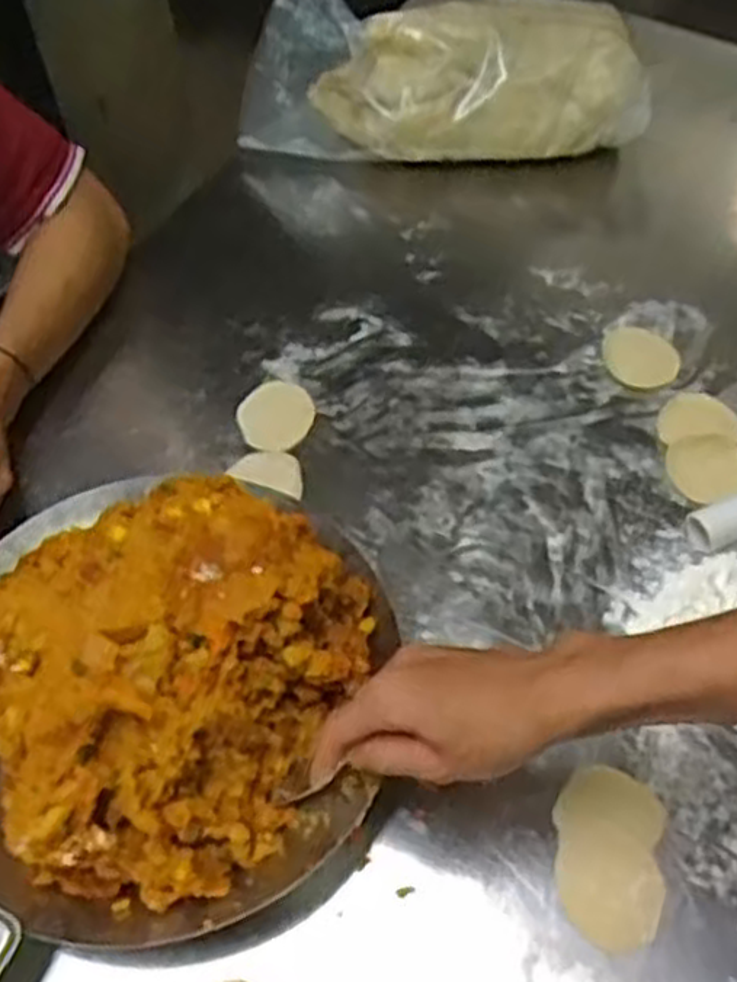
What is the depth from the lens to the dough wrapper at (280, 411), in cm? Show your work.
Edge pixels: (235, 416), (315, 416)
Physical size parallel to the image plane ≈ 6.7 cm
Size in the image = 315 - 235 = 80 px
Focal length ≈ 1010 px
Distance = focal length · physical size / size in the image = 1010 · 6.7 / 80 = 84.6 cm
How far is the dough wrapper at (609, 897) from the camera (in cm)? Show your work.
Edge pixels: (611, 828), (611, 953)
Physical size parallel to the image plane ≈ 7.8 cm
Size in the image = 953 - 828 = 125 px
Distance = focal length · physical size / size in the image = 1010 · 7.8 / 125 = 63.0 cm
